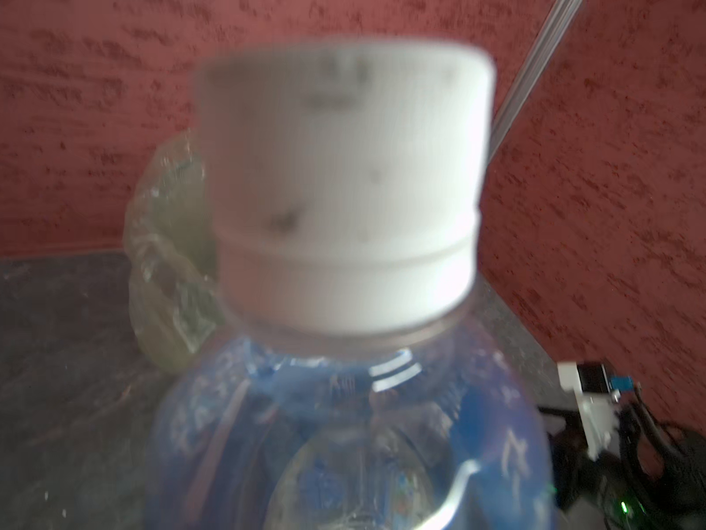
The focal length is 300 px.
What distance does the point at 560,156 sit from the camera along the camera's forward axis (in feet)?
2.22

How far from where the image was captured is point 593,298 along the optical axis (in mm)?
653

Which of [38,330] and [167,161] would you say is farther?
[38,330]

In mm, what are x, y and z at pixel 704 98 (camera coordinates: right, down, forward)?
(570, -253, 481)

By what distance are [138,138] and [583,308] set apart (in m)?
0.93

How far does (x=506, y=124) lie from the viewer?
77.0cm

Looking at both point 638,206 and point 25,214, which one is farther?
point 638,206

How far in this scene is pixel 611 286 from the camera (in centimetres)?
62.0

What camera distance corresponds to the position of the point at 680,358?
0.54 meters

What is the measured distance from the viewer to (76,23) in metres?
0.36

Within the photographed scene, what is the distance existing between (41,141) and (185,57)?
0.24 metres

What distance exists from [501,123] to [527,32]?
0.18 metres

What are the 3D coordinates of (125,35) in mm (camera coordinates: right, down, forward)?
(-300, -283, 390)

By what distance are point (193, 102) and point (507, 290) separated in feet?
2.74

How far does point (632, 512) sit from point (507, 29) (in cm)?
75.2

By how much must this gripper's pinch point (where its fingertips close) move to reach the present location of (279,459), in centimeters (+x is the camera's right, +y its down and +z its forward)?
(-3.4, 3.6, 4.8)

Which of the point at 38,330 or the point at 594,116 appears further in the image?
the point at 594,116

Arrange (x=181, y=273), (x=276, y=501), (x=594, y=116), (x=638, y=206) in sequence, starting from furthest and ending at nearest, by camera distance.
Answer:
(x=594, y=116), (x=638, y=206), (x=181, y=273), (x=276, y=501)

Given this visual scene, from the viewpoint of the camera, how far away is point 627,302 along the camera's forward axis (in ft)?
1.97

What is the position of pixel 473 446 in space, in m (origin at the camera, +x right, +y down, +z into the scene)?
(0.086, 0.120, 0.212)

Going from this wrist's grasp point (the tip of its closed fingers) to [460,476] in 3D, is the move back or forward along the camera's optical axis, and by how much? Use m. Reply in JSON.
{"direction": "back", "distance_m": 0.025}

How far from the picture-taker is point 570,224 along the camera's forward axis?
675 mm

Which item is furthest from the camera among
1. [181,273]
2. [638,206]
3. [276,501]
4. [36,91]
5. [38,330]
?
[638,206]

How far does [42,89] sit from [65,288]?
0.28 m

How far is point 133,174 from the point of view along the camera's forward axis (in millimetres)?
512

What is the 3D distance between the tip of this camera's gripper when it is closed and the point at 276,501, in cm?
6.1

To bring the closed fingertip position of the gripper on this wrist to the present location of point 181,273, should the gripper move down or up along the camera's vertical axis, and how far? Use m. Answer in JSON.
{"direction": "up", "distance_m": 0.044}
